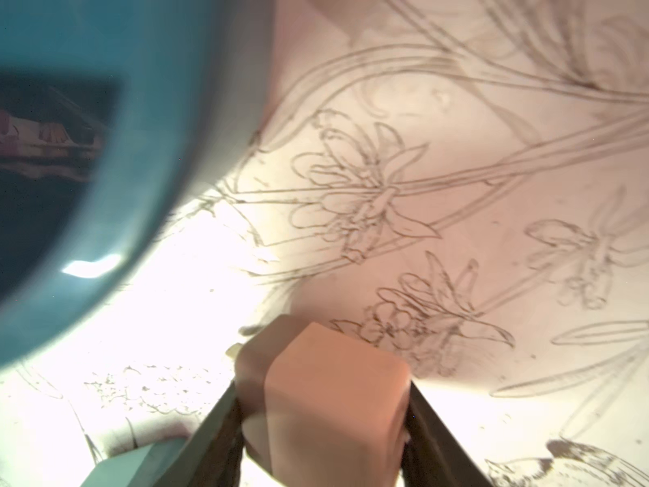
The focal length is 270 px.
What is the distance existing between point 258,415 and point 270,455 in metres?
0.01

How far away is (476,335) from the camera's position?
10.2 centimetres

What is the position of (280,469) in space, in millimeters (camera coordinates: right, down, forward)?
(-13, 62, 82)

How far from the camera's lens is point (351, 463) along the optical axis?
69 millimetres

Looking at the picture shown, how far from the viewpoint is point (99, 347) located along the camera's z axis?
10.9 centimetres

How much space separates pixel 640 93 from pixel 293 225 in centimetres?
10.8

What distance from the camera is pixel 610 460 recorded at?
11.7cm

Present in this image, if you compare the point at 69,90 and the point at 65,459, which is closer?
the point at 69,90

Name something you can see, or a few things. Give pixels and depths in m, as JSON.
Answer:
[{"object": "held pink plug", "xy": [331, 380], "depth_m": 0.074}]

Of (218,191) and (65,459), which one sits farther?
(65,459)

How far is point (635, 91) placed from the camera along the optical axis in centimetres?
7.8

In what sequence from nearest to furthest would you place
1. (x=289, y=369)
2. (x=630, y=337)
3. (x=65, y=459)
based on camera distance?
(x=289, y=369) < (x=630, y=337) < (x=65, y=459)

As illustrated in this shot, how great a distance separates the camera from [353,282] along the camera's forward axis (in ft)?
0.32

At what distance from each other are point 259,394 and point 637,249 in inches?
5.05

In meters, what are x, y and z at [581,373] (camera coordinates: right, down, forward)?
(0.098, 0.046, 0.106)

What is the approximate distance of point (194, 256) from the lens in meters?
0.10

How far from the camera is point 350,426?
0.07 meters

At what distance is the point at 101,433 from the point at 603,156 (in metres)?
0.21
